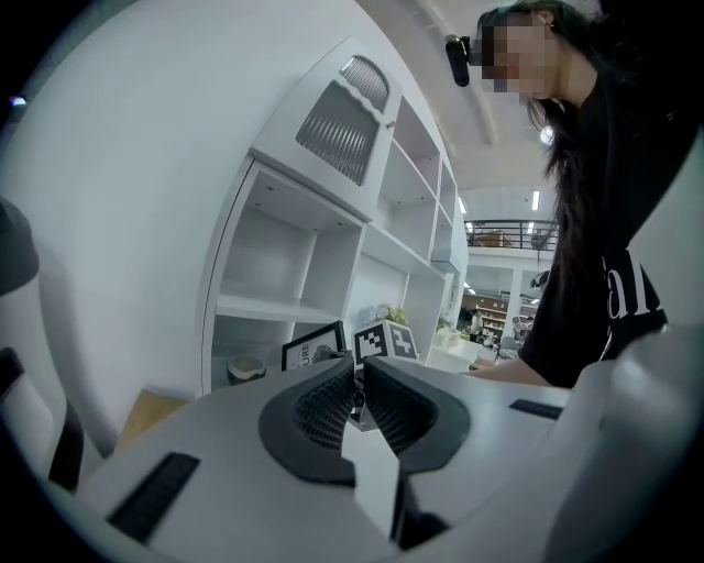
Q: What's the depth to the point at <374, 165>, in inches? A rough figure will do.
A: 15
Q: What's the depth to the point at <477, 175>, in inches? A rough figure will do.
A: 157
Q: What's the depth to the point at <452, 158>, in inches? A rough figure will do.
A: 166
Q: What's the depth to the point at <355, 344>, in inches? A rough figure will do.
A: 10
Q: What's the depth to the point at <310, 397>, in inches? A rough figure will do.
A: 3
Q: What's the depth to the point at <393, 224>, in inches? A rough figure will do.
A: 34
